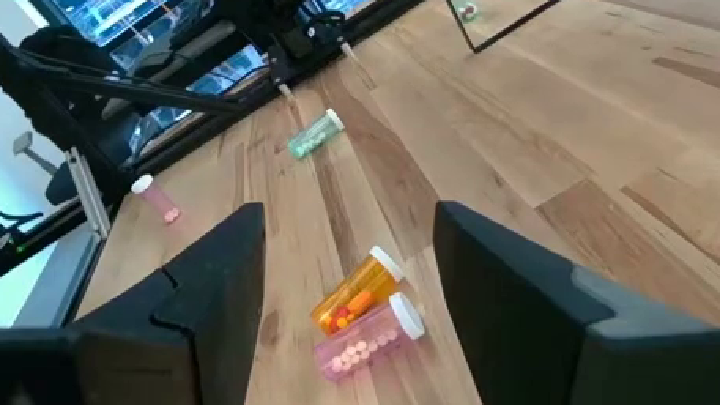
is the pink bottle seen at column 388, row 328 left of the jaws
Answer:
No
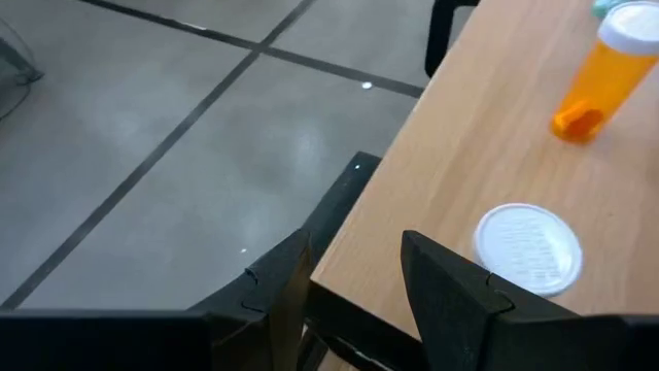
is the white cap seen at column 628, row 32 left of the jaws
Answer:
No
